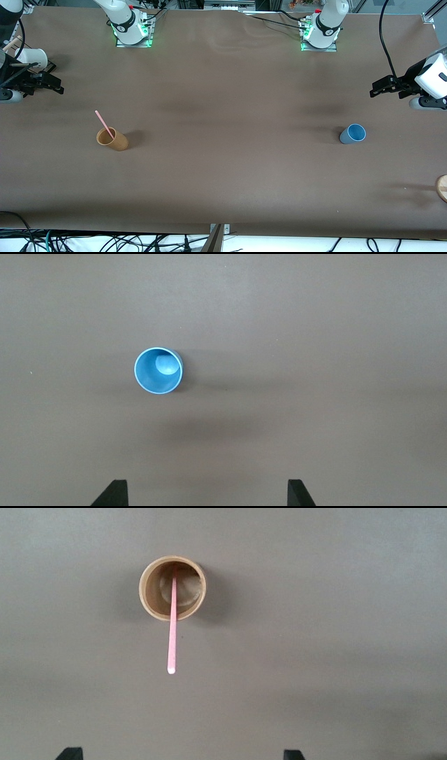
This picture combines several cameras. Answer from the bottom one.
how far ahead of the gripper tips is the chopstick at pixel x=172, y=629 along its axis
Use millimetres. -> 236 millimetres
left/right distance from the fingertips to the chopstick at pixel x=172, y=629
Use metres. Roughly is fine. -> 0.03 metres left
